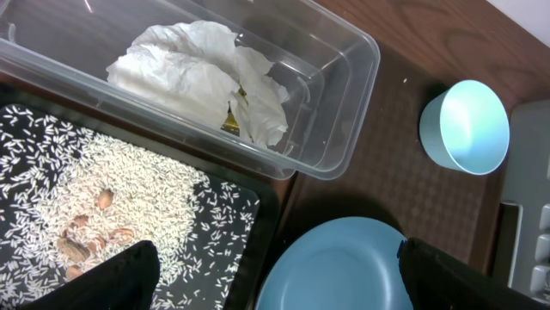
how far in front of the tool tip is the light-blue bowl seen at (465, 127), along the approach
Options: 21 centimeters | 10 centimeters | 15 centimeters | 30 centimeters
30 centimeters
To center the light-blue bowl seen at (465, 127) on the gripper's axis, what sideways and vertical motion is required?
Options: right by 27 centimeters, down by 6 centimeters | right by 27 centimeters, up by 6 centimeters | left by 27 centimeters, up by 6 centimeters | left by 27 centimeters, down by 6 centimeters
right by 27 centimeters, down by 6 centimeters
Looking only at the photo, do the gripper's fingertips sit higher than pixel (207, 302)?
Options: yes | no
yes
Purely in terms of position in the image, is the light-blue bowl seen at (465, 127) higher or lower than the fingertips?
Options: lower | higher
higher
